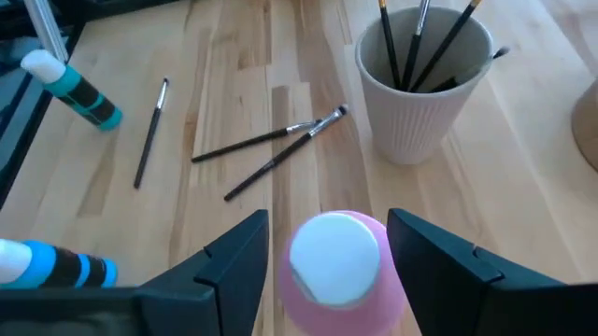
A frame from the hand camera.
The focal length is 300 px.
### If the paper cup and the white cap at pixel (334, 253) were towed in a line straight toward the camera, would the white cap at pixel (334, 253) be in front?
yes

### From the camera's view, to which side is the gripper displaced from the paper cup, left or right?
left

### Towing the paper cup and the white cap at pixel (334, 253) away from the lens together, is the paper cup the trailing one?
no

